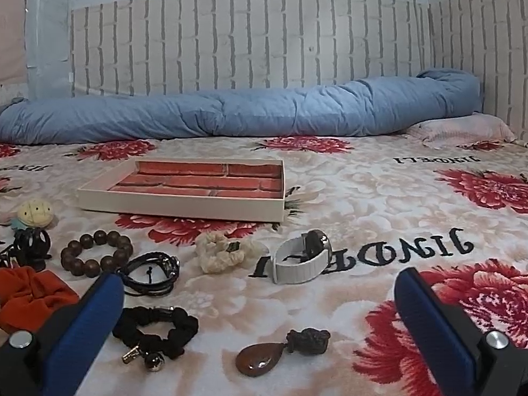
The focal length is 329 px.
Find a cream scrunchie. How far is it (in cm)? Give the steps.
Position in the image: (221, 252)
Opposite edges: (196, 253), (263, 253)
Apparent size = 263 - 196 = 67 px
Actual size ≈ 7.3 cm
Depth = focal length × actual size / apparent size = 329 × 7.3 / 67 = 35.8 cm
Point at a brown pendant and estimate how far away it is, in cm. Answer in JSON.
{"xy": [259, 359], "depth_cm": 20.4}
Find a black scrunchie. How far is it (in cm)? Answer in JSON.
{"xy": [157, 328], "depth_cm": 23.3}
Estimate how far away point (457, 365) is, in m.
0.06
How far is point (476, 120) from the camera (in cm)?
98.8
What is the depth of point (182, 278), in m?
0.32
